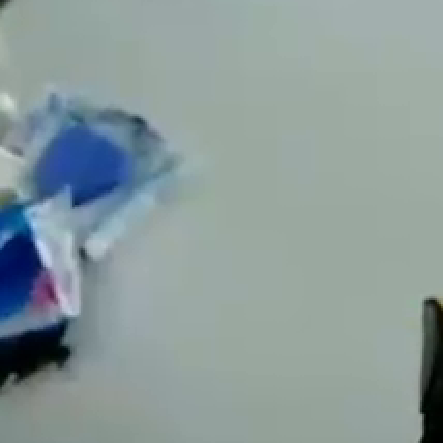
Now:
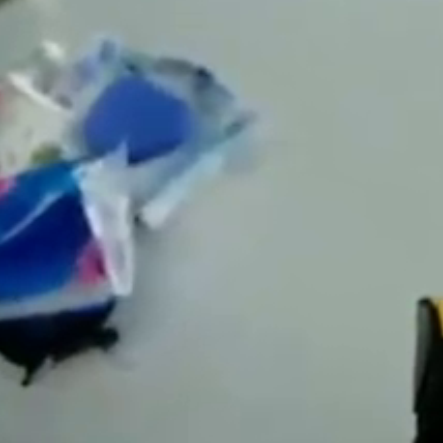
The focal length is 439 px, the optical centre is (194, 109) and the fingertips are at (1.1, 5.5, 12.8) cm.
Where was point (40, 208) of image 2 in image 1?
out of view
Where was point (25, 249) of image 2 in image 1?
out of view
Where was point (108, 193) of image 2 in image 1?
[56, 230]
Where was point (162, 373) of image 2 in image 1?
[116, 389]
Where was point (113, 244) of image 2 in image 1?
[62, 274]
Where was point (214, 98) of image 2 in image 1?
[147, 142]
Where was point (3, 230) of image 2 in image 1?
out of view
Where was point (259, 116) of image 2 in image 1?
[187, 157]
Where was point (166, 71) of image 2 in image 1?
[108, 120]
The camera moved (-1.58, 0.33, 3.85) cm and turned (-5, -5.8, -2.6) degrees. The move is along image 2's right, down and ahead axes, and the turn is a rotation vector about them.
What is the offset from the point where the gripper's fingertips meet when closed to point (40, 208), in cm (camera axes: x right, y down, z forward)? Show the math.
Same point in image 1: out of view, so can't triangulate
Depth by eye ≈ 23.0 cm
Right of the camera ≈ -8.6 cm
Down from the camera ≈ 5.5 cm
Offset = (right, down, depth) − fingertips = (-8.6, 5.5, 23.0) − (1.1, 5.5, 12.8) = (-9.7, 0.0, 10.2) cm
Between the fingers? no
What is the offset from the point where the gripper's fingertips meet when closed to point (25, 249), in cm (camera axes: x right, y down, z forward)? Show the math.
Same point in image 1: out of view, so can't triangulate
Depth by eye ≈ 23.9 cm
Right of the camera ≈ -10.1 cm
Down from the camera ≈ 8.4 cm
Offset = (right, down, depth) − fingertips = (-10.1, 8.4, 23.9) − (1.1, 5.5, 12.8) = (-11.2, 2.9, 11.1) cm
Between the fingers? no
